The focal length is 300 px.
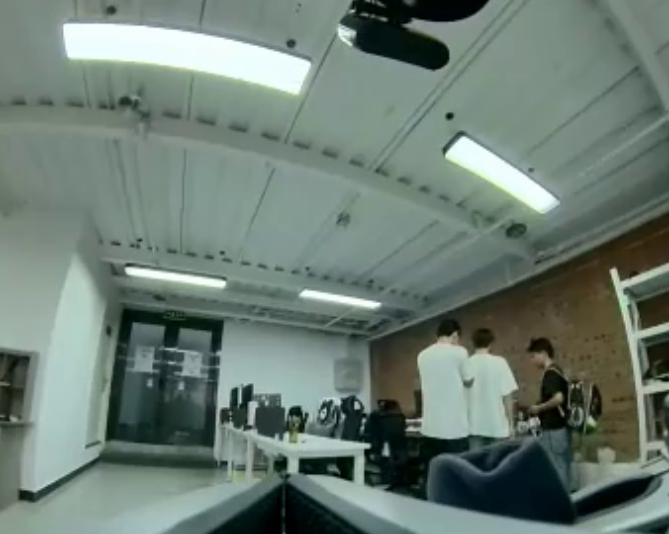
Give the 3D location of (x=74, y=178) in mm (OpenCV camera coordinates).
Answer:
(-2296, -936, 2097)

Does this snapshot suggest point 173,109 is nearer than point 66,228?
Yes

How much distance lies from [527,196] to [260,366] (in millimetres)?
4066

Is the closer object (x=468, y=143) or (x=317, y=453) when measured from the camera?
(x=317, y=453)

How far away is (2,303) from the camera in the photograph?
166.9cm

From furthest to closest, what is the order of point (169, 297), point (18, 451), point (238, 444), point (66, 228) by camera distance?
point (169, 297), point (238, 444), point (66, 228), point (18, 451)

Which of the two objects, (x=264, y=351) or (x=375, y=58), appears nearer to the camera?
(x=375, y=58)

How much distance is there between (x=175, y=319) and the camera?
446.3 centimetres

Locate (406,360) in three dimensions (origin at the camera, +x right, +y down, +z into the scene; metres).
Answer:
(1.235, 1.519, 4.790)

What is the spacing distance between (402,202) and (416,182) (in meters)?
0.266

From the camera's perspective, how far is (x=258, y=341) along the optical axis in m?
4.589

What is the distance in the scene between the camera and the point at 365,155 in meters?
2.427

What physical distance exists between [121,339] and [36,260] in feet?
7.881

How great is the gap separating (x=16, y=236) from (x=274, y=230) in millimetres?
2718

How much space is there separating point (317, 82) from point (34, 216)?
2.958 m

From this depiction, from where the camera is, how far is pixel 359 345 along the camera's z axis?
5277mm

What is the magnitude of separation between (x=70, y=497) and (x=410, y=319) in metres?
4.962

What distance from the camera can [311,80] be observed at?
1833 mm

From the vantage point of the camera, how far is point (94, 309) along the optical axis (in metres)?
2.844

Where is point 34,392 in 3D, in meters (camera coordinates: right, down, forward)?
(-2.485, 0.953, 1.547)

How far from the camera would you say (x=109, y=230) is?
2.813 meters

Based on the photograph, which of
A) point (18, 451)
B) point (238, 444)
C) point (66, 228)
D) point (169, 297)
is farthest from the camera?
point (169, 297)

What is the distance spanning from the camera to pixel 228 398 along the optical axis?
403.1 centimetres
